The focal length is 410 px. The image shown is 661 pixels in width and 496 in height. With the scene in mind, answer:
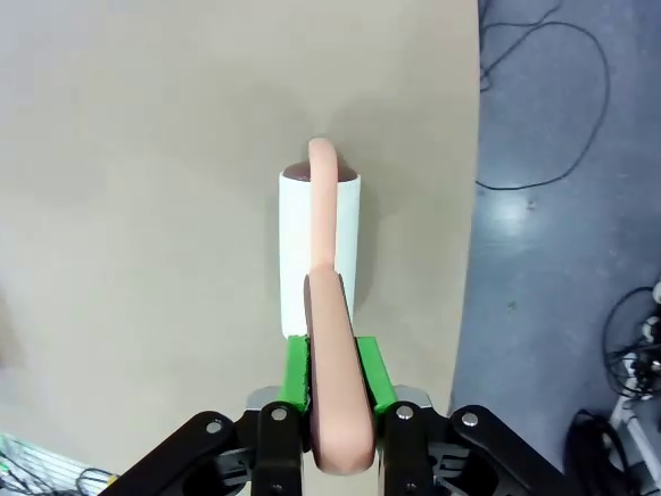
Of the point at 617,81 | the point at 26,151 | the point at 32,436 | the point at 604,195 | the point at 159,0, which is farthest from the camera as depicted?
the point at 604,195

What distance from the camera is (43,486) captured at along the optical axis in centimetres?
72.5

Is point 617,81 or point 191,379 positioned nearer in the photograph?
point 191,379

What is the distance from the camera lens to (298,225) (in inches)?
8.55

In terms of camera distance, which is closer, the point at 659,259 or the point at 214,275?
the point at 214,275

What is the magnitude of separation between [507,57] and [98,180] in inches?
42.58

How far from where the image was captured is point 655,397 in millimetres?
1246

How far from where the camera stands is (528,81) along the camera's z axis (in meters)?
0.997

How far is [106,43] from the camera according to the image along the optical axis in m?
0.234

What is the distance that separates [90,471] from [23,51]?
2.530 feet

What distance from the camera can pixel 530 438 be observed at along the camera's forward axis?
141.8cm

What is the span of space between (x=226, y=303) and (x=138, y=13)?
21.5cm

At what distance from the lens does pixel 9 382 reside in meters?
0.375

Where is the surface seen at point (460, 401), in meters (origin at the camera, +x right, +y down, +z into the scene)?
(0.470, 0.557, 1.382)

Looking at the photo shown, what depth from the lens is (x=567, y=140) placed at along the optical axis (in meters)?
1.034

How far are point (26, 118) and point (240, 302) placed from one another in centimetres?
23.6

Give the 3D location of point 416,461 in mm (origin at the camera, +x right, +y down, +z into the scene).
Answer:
(21, 52, 91)

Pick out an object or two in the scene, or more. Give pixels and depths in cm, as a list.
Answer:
- roller (319, 242): 20.0 cm
